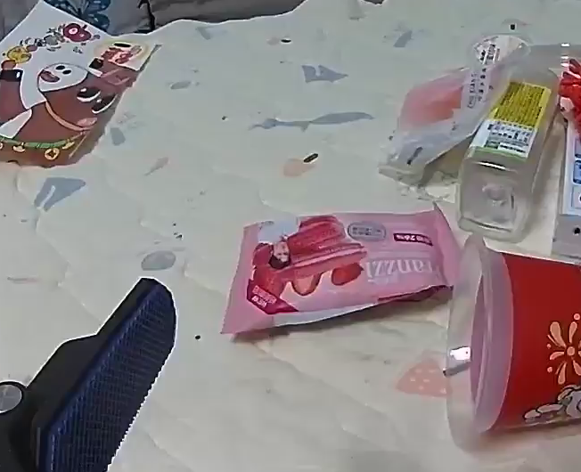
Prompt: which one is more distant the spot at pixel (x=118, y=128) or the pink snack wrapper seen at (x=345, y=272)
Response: the spot at pixel (x=118, y=128)

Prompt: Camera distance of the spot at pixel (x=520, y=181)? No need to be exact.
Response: 12 in

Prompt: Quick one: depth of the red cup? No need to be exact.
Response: 7 in

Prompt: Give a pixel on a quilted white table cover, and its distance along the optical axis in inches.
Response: (x=233, y=147), 18 in

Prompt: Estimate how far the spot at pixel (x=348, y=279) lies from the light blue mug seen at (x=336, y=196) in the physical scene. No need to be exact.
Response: light blue mug not visible

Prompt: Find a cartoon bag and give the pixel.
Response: (x=51, y=93)

